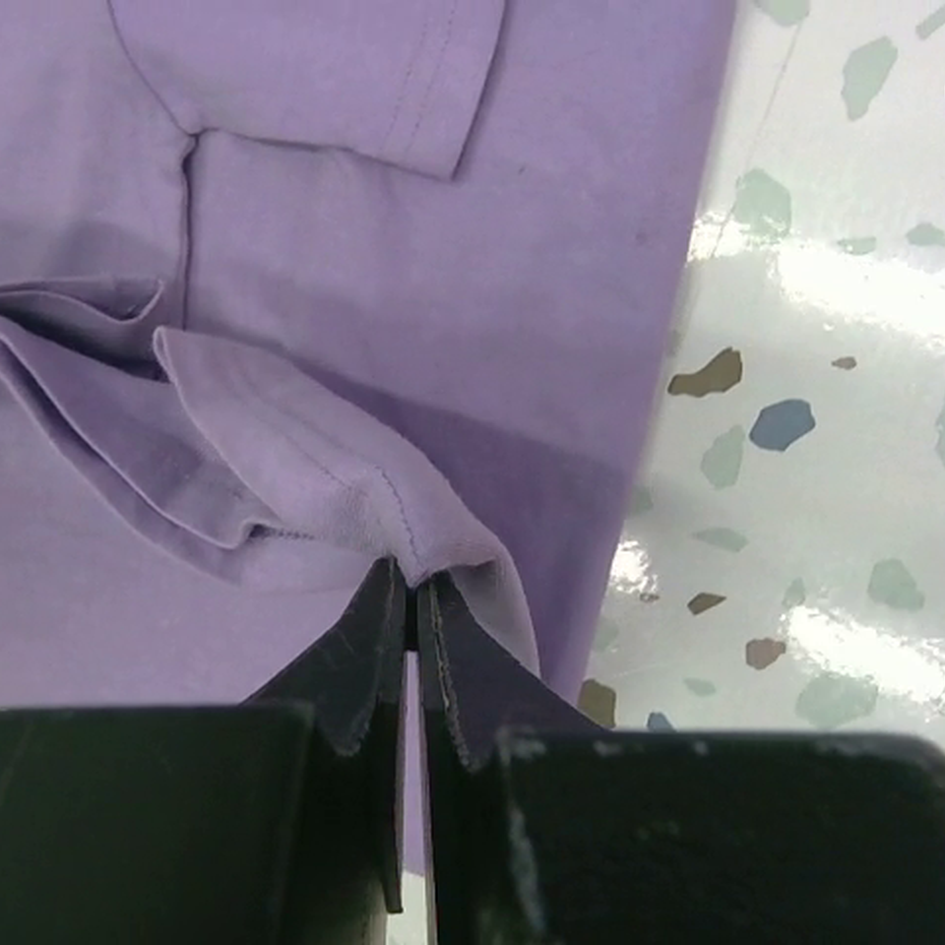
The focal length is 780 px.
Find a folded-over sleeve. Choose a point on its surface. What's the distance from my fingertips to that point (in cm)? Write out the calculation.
Where the fingertips would meet: pixel (412, 578), depth ~ 14.9 cm
Folded-over sleeve: pixel (378, 79), depth ~ 21.2 cm
Ahead = object depth - fingertip depth = 21.2 - 14.9 = 6.3 cm
Right of the fingertips ~ -1.0 cm
Down from the fingertips ~ -13.0 cm
Total distance = sqrt(ahead**2 + right**2 + down**2) = sqrt(6.3**2 + (-1.0)**2 + (-13.0)**2) = 14.5 cm
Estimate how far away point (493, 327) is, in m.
0.218
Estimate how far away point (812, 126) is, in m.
0.182
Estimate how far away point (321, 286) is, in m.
0.233
